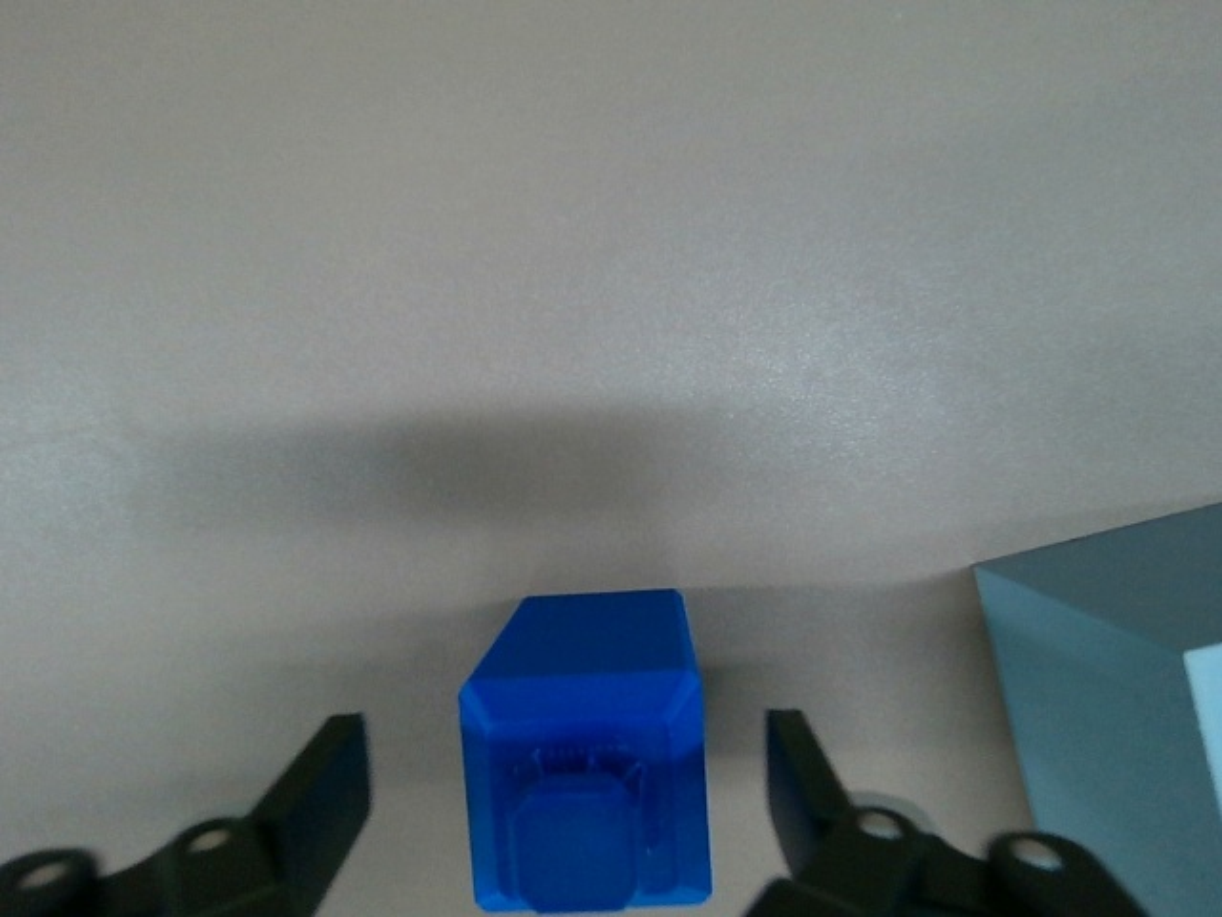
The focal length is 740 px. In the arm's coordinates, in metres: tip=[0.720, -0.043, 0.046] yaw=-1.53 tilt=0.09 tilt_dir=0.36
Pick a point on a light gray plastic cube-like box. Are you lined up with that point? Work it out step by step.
Light gray plastic cube-like box: pixel (1104, 621)
Spot straight below the gripper: (573, 712)
Error right in the image ≈ 0.107 m
Error up in the image ≈ 0.019 m
Image right, in the arm's axes = (cos(yaw), sin(yaw)) = (cos(-1.53), sin(-1.53)) = (0.041, -0.999)
Image up, in the arm's axes = (-sin(yaw), cos(yaw)) = (0.999, 0.041)
Move = error right × image right + error up × image up = 0.107 × (0.041, -0.999) + 0.019 × (0.999, 0.041) = (0.023, -0.106) m
New position = tip + move = (0.720, -0.043) + (0.023, -0.106) = (0.743, -0.149) m
Length of the move = √(0.023² + (-0.106)²) = 0.108 m
Lined up (within 0.02 m)? 0.108 ≥ 0.02, so no
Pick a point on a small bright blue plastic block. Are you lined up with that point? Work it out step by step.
Small bright blue plastic block: pixel (583, 705)
Spot straight below the gripper: (573, 712)
Error right in the image ≈ 0.004 m
Error up in the image ≈ 0.008 m
Image right, in the arm's axes = (cos(yaw), sin(yaw)) = (cos(-1.53), sin(-1.53)) = (0.041, -0.999)
Image up, in the arm's axes = (-sin(yaw), cos(yaw)) = (0.999, 0.041)
Move = error right × image right + error up × image up = 0.004 × (0.041, -0.999) + 0.008 × (0.999, 0.041) = (0.008, -0.004) m
New position = tip + move = (0.720, -0.043) + (0.008, -0.004) = (0.728, -0.047) m
Length of the move = √(0.008² + (-0.004)²) = 0.009 m
Lined up (within 0.02 m)? 0.009 < 0.02, so yes
